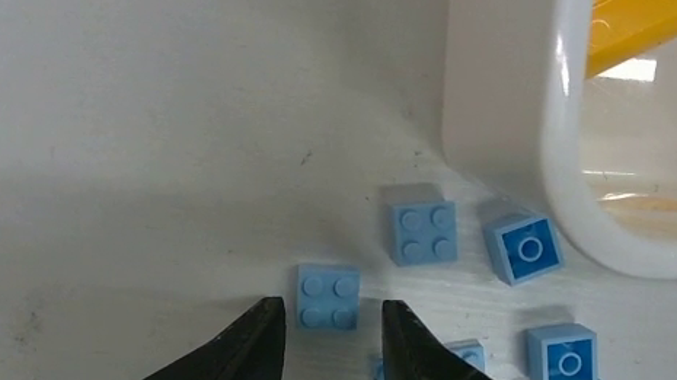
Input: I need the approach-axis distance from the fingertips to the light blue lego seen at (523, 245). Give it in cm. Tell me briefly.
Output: Approx. 1.4 cm.
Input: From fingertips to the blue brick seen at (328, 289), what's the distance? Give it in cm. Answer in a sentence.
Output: It measures 0.7 cm.
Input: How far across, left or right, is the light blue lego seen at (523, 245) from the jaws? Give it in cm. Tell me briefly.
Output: 4.9 cm to the right, approximately.
